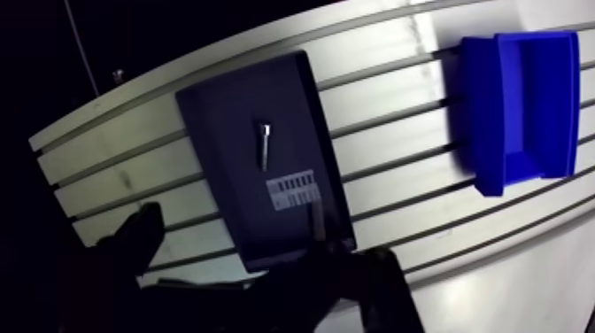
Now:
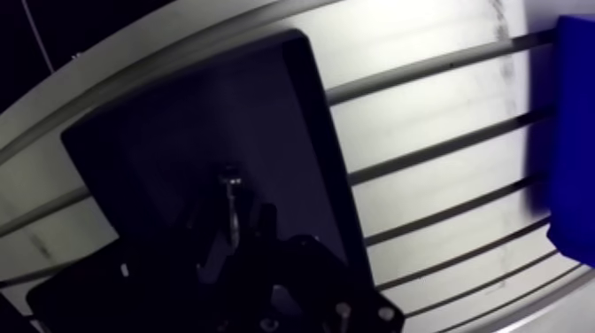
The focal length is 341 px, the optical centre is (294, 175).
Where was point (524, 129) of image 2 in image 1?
[444, 109]
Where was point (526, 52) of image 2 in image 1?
[439, 61]
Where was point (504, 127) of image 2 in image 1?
[429, 106]
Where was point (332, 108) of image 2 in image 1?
[320, 93]
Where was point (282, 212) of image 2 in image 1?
[292, 151]
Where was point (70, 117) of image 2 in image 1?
[171, 90]
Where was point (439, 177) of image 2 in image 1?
[387, 137]
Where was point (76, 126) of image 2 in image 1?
[184, 90]
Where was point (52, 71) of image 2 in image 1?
[164, 62]
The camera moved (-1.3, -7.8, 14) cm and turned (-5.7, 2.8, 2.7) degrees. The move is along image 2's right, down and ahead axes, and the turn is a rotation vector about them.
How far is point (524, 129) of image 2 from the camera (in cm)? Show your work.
Same point in image 1: (444, 109)
Lens distortion: too large to triangulate
Depth: about 18.1 cm
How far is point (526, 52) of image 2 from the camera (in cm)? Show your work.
Same point in image 1: (439, 61)
Lens distortion: too large to triangulate
Depth: about 15.6 cm
